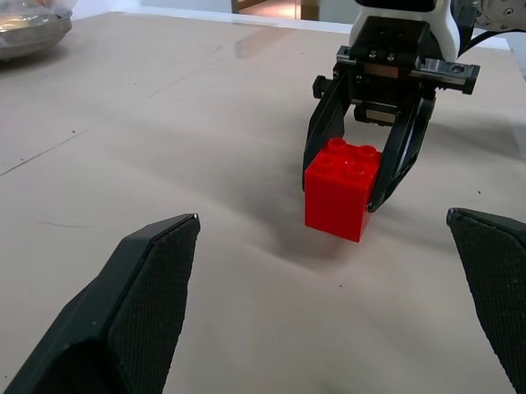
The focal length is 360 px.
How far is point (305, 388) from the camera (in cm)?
14.4
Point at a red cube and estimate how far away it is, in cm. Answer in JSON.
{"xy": [340, 176], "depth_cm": 17.2}
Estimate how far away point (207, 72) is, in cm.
44.8
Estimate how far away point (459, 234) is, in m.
0.098
